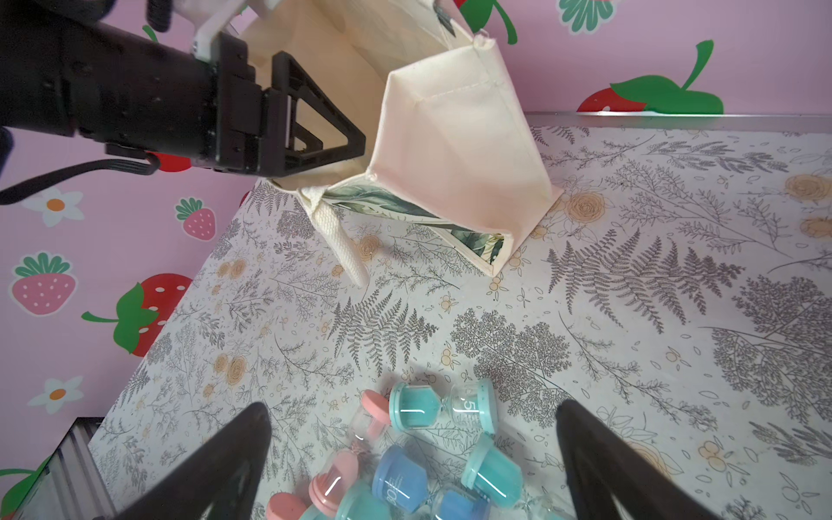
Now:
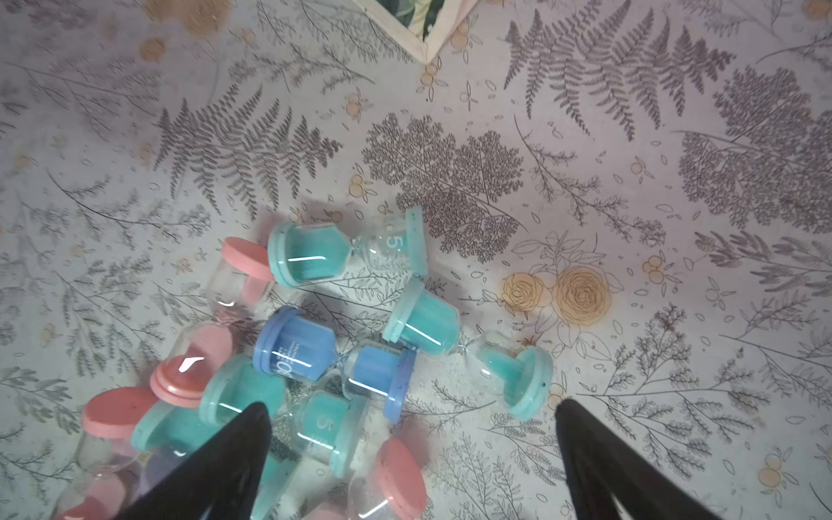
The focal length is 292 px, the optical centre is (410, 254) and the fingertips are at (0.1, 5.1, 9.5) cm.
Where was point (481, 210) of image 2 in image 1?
[539, 383]
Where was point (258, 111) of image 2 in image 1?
[388, 305]
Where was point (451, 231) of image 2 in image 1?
[516, 397]
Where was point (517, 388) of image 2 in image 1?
out of view
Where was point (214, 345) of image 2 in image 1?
[347, 468]
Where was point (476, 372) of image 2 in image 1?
out of view
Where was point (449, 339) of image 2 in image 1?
[513, 494]
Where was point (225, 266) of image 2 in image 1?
[361, 410]
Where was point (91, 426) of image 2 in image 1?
[271, 516]
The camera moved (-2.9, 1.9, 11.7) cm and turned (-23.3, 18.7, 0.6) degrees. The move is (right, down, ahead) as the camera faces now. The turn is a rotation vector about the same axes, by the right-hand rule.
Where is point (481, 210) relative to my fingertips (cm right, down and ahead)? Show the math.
Same point in image 1: (539, 383)
Lens distortion: small
Corrected for the turn = (539, 383) rotated by (23.3, -18.7, -0.6) degrees = (430, 251)
Shift in x = 430 − 481 = -51 px
Pixels from centre = 430 − 410 = 20 px
Depth = (focal length × move right − pixels from centre × move ahead) / shift = (292 × (-2.9) − 20 × 11.7) / (-51) = (-846.8 − 234) / (-51) = -1080.8 / (-51) = 21.2 cm
Right of the camera ≈ 5.2 cm
Down from the camera ≈ -3.0 cm
From the fingertips = (right, down, depth) − fingertips = (5.2, -3.0, 21.2) − (0.1, 5.1, 9.5) = (5.1, -8.1, 11.7) cm
Between the fingers? no
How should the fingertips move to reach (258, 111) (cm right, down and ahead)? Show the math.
Same point in image 1: (388, 305)
Lens distortion: small, but non-square pixels can throw off triangulation
Estimated depth ≈ 23.9 cm
Right of the camera ≈ -12.5 cm
Down from the camera ≈ -11.0 cm
From the fingertips = (right, down, depth) − fingertips = (-12.5, -11.0, 23.9) − (0.1, 5.1, 9.5) = (-12.6, -16.1, 14.4) cm
Between the fingers? no
